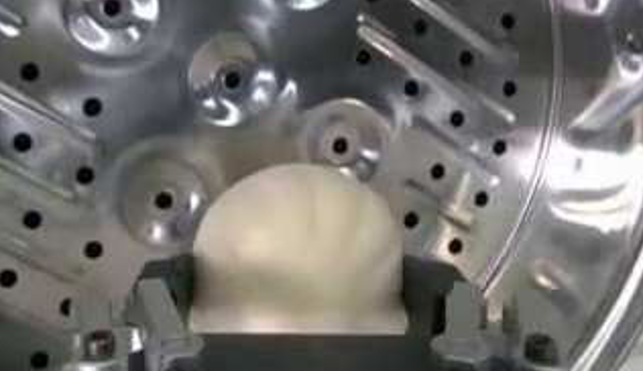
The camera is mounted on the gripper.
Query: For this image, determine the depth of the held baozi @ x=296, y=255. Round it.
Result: ~22 centimeters
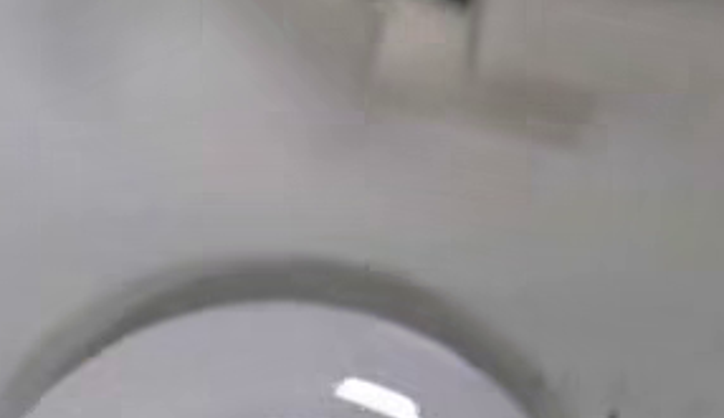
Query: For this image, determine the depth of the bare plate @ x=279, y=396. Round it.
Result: ~39 centimeters
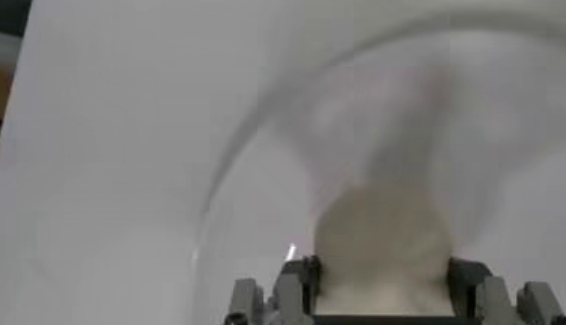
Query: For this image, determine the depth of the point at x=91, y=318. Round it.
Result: ~31 centimeters
